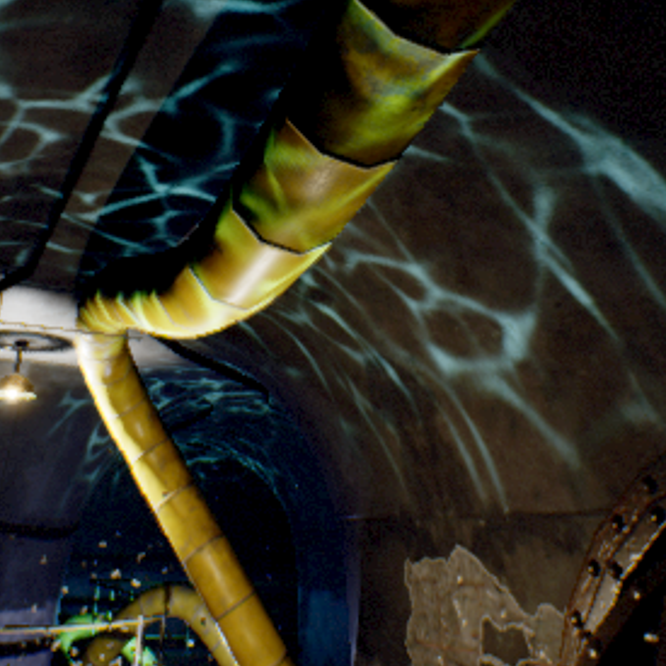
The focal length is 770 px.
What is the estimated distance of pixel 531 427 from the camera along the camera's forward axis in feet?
14.1

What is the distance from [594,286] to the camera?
3.52m

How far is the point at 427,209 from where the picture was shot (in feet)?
12.5

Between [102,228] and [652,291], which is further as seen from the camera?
[102,228]

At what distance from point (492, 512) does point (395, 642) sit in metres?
1.51

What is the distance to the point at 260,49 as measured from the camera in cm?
275

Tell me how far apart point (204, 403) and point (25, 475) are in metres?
2.73

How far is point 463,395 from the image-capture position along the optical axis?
467 cm

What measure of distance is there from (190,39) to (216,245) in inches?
30.2

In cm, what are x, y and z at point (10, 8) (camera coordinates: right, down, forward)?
(-111, -111, 246)

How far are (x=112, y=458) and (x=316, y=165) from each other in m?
9.47

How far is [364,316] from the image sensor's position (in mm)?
4945

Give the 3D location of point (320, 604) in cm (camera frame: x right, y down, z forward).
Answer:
(-24, 443, 1460)

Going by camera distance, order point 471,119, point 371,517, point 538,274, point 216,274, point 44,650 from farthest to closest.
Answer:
point 44,650, point 371,517, point 538,274, point 471,119, point 216,274

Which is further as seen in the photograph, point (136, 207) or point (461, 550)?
point (461, 550)

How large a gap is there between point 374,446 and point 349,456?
15.6 inches

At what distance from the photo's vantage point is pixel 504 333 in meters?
4.13

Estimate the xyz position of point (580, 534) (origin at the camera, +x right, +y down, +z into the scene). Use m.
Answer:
(1.21, 0.94, 4.21)

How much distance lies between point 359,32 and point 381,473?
13.8ft

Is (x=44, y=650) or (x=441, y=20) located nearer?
(x=441, y=20)

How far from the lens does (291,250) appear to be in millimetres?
2651

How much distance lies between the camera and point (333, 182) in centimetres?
234

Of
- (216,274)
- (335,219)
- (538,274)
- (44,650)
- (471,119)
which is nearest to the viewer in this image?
(335,219)
